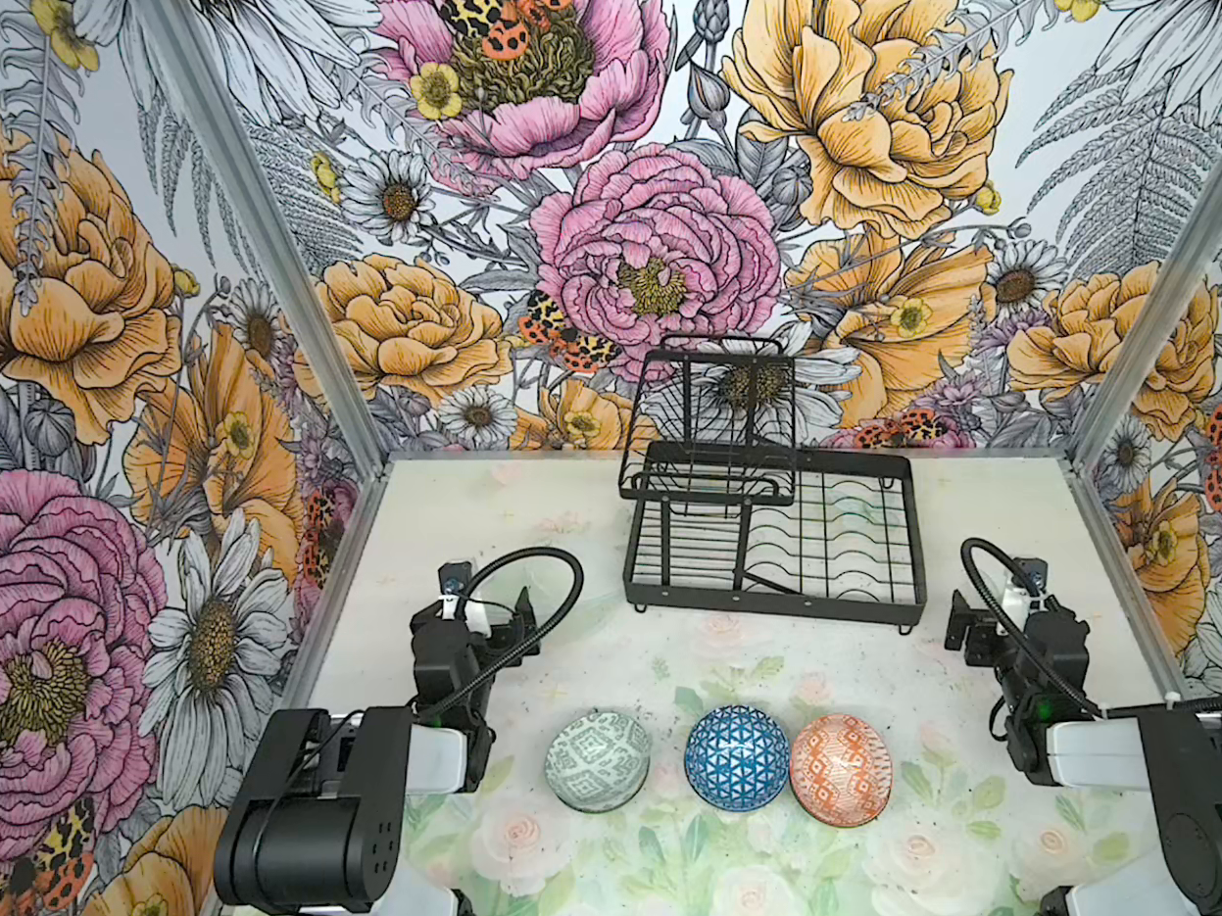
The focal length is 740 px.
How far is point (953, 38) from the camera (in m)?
0.816
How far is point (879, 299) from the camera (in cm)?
106.0
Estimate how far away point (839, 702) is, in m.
0.960
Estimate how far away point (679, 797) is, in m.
0.883
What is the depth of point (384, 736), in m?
0.506
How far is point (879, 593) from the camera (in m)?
1.062
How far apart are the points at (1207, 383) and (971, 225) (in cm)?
37.5
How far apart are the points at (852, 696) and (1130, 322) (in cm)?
68.5
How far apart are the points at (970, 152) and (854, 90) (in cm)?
16.8
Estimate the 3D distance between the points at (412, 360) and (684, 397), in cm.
42.3
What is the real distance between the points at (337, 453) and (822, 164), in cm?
83.3
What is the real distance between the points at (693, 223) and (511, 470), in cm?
50.2
